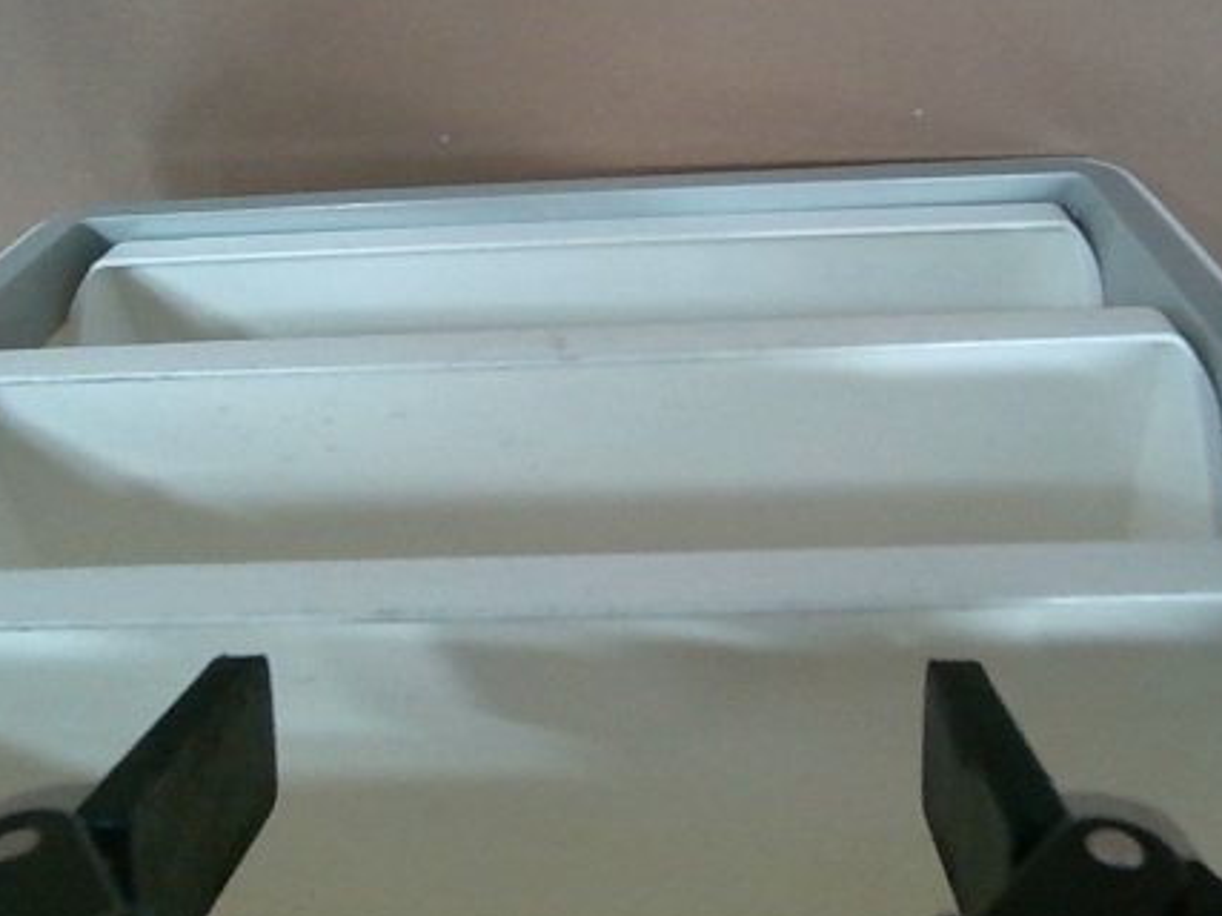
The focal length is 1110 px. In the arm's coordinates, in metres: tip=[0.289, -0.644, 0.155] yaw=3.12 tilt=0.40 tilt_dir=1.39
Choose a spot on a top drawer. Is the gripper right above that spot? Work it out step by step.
Top drawer: pixel (576, 651)
Going straight down, the gripper lands at: (599, 712)
Offset right in the picture ≈ -0.003 m
Offset up in the picture ≈ 0.012 m
Picture right, in the arm's axes = (cos(yaw), sin(yaw)) = (cos(3.12), sin(3.12)) = (-1.000, 0.022)
Picture up, in the arm's axes = (-sin(yaw), cos(yaw)) = (-0.022, -1.000)
Move = offset right * picture right + offset up * picture up = -0.003 * (-1.000, 0.022) + 0.012 * (-0.022, -1.000) = (0.003, -0.012) m
Target = tip + move = (0.289, -0.644) + (0.003, -0.012) = (0.292, -0.656) m
Distance to move = sqrt(0.003^2 + (-0.012)^2) = 0.012 m
Lined up (within 0.02 m)? 0.012 < 0.02, so yes
